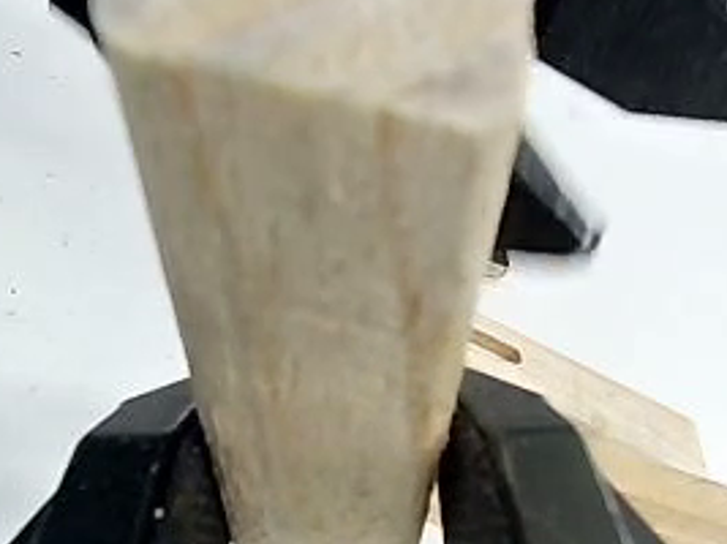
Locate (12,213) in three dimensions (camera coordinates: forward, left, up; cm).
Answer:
(32.2, 13.7, 2.2)

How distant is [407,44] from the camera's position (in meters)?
0.053

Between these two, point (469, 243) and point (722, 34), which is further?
point (722, 34)

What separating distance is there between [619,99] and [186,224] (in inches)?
5.02

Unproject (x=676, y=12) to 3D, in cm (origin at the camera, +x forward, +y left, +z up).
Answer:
(15.7, -5.7, 4.7)

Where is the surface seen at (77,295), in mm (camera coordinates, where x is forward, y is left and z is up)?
(308, 107, -9)

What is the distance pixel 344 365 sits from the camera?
68 mm

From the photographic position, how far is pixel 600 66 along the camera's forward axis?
0.549ft

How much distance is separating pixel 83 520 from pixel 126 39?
3.9cm

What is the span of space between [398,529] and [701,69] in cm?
11.0

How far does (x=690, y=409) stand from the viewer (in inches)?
15.53

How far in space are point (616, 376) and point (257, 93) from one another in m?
0.365

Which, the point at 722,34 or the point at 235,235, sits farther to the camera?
the point at 722,34

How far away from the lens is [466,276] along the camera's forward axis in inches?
2.43

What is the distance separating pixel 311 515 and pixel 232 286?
0.034 meters

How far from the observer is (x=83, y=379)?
0.931ft

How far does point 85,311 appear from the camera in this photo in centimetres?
30.4

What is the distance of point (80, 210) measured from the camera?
0.335m

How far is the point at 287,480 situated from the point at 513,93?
46mm

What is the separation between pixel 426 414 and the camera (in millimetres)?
72
